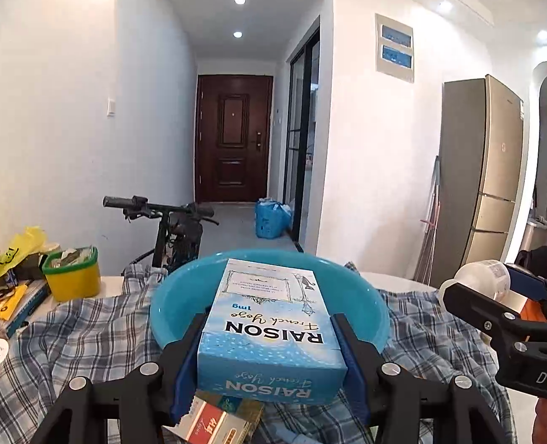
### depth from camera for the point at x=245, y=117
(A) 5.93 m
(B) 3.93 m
B

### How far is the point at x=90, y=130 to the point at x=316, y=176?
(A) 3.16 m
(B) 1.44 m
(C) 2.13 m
B

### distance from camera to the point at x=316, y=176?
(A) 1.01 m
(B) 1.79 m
B

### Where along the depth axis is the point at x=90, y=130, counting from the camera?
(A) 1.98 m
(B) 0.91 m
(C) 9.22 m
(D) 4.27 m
B

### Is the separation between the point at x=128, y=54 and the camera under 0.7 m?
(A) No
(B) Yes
A

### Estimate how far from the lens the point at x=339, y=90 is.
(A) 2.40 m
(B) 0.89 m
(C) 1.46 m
C

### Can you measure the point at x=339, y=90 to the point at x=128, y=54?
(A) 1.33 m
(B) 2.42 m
A

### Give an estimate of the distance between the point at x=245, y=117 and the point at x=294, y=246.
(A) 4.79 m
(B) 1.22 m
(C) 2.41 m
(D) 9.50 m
C

